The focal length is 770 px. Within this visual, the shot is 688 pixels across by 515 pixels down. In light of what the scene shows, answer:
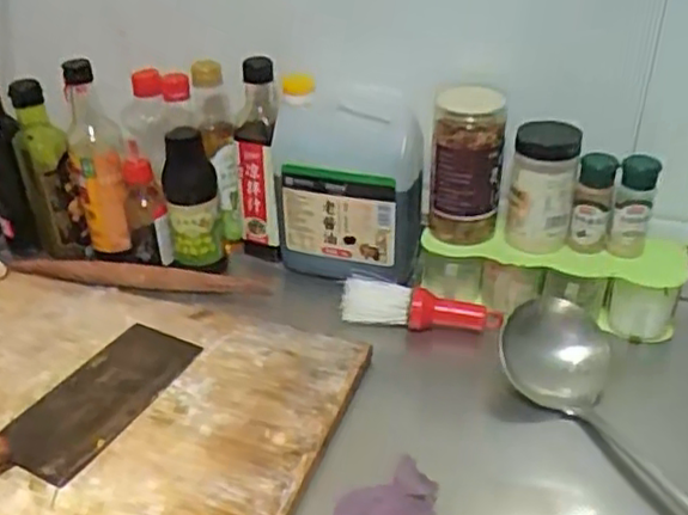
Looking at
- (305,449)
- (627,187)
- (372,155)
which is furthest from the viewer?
(372,155)

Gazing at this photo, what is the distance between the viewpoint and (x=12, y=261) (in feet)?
3.19

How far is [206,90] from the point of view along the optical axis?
0.90m

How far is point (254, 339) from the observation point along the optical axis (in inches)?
31.98

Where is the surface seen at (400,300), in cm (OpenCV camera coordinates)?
(6.1, 4.8, 84.8)

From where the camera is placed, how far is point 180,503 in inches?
24.94

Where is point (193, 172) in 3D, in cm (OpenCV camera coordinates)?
(-17.2, -9.6, 87.3)

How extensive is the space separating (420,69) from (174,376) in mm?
532

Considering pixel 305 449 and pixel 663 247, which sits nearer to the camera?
pixel 305 449

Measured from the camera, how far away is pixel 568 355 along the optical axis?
2.467 feet

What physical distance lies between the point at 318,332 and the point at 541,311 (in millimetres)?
231

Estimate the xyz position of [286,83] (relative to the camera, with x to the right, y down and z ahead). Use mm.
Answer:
(-62, -185, 828)

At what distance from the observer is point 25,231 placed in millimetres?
960

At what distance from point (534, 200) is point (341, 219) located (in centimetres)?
20.9

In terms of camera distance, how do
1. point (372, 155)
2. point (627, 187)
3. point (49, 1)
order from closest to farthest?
point (627, 187)
point (372, 155)
point (49, 1)

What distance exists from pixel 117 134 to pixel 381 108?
12.34 inches

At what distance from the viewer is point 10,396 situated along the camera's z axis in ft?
2.44

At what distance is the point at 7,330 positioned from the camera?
830 millimetres

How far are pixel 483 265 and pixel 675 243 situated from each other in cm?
20.1

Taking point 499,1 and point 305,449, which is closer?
point 305,449

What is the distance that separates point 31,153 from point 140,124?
14.0 centimetres

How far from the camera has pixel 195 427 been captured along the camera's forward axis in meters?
0.72

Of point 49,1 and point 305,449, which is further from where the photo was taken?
point 49,1
